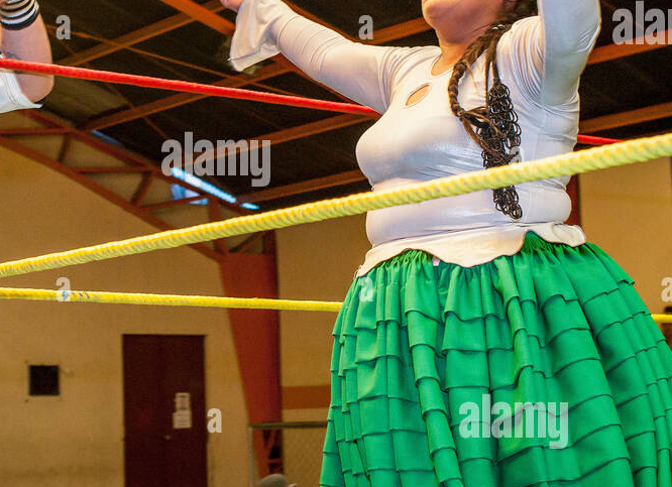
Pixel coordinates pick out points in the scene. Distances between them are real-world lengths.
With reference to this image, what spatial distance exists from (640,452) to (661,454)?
1.3 inches

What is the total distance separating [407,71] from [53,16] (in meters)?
8.52

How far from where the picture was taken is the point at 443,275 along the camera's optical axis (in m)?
1.53

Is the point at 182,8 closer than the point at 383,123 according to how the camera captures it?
No

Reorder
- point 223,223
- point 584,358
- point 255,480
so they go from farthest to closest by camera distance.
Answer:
point 255,480
point 584,358
point 223,223

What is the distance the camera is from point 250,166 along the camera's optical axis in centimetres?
1188

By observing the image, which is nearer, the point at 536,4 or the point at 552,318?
the point at 552,318

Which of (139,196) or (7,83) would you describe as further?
(139,196)

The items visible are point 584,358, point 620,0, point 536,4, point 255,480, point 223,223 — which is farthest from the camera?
point 255,480

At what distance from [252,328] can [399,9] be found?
214 inches

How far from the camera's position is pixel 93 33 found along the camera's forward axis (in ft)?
32.3

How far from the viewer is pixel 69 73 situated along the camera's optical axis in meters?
1.74

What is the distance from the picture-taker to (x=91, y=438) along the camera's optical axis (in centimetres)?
1199

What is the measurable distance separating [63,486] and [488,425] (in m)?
10.9

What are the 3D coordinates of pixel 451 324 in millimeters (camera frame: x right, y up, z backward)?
(144, -101, -1469)

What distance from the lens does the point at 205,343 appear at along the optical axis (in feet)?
42.6

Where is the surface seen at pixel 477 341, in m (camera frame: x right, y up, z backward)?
(0.18, -0.12, -1.46)

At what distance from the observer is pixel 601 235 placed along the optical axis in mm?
9833

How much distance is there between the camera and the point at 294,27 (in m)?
1.88

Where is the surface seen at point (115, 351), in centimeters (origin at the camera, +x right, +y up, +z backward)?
(-238, -117, -1224)

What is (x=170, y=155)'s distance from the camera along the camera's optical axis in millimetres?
12000

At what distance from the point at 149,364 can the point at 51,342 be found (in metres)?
1.24

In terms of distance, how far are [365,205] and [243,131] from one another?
9.97 metres
